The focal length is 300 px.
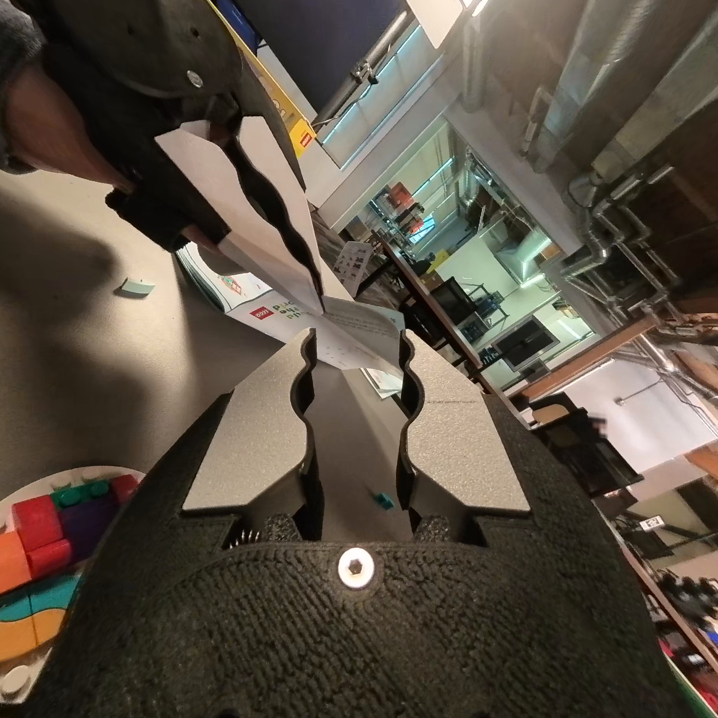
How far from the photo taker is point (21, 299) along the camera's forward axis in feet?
0.446

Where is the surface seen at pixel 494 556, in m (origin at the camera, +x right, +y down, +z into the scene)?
(0.023, 0.034, 0.052)

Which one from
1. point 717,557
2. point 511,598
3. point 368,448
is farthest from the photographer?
point 717,557

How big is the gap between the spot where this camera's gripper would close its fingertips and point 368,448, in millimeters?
168

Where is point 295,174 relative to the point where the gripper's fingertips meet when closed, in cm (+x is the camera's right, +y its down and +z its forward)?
(-3.4, -8.7, 1.1)

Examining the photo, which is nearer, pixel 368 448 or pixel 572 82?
pixel 368 448

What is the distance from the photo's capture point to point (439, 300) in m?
3.188

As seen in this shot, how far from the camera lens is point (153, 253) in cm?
22.4

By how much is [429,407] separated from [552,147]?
4.874 metres

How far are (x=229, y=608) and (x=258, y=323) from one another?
0.223 meters

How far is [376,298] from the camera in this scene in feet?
15.049

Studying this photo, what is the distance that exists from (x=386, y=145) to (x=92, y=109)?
18.927ft

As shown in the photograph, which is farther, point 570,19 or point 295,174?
point 570,19

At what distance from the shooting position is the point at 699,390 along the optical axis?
4340mm

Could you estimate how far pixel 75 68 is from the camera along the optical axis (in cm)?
10.3

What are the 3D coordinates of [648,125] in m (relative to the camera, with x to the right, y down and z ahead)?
(2.353, -1.899, 2.450)

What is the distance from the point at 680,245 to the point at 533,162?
2.050m

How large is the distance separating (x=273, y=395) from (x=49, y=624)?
0.087 metres

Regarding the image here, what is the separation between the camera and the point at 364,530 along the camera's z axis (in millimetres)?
213

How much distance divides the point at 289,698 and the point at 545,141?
4.995m

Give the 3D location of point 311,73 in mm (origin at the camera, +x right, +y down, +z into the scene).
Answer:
(-265, -1595, 1685)

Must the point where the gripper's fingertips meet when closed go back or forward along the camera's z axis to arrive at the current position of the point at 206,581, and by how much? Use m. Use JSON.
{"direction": "back", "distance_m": 0.105}

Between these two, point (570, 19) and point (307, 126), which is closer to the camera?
point (307, 126)

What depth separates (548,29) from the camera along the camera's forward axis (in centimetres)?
303.5

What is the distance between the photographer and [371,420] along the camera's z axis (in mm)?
330

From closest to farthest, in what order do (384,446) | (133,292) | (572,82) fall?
(133,292), (384,446), (572,82)

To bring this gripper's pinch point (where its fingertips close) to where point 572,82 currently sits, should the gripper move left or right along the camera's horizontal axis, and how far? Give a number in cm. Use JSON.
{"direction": "right", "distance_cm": 190.4}
